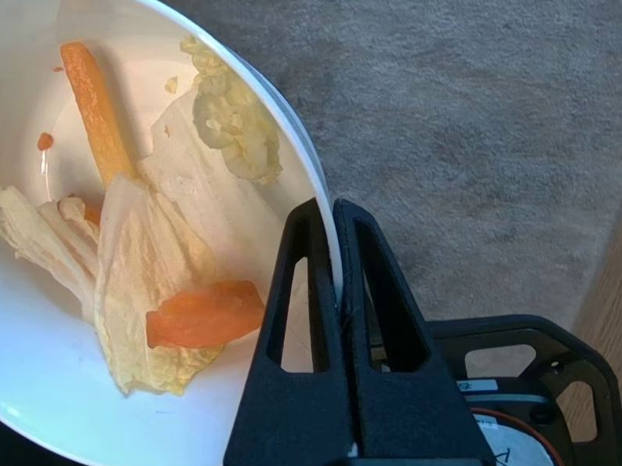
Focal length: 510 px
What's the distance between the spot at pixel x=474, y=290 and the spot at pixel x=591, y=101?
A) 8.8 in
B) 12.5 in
B
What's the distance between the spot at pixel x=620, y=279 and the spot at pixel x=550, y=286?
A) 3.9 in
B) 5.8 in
A
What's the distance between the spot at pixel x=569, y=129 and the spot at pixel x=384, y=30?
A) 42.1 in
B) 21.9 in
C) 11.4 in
C
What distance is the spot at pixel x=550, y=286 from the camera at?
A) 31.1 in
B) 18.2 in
A
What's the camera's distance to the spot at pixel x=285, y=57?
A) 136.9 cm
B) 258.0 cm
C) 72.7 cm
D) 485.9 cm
C
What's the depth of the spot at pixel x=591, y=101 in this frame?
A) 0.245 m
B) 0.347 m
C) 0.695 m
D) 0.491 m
C
